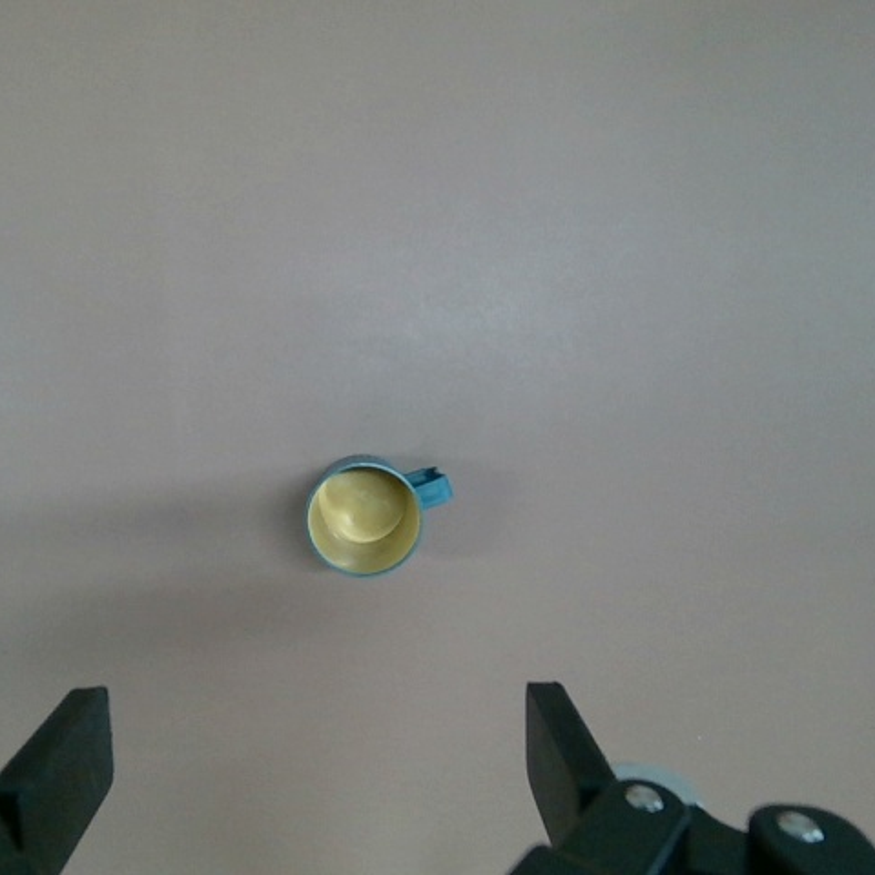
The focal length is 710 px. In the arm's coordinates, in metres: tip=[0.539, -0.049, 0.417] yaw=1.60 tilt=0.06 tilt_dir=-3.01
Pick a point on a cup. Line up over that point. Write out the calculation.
Cup: pixel (367, 509)
Going straight down, the gripper lands at: (351, 485)
Error right in the image ≈ 0.013 m
Error up in the image ≈ -0.020 m
Image right, in the arm's axes = (cos(yaw), sin(yaw)) = (cos(1.60), sin(1.60)) = (-0.029, 1.000)
Image up, in the arm's axes = (-sin(yaw), cos(yaw)) = (-1.000, -0.029)
Move = error right × image right + error up × image up = 0.013 × (-0.029, 1.000) + (-0.020) × (-1.000, -0.029) = (0.020, 0.014) m
Goal = tip + move = (0.539, -0.049) + (0.020, 0.014) = (0.559, -0.035) m
Length of the move = √(0.020² + 0.014²) = 0.024 m
Already lined up (within 0.02 m)? 0.024 ≥ 0.02, so no
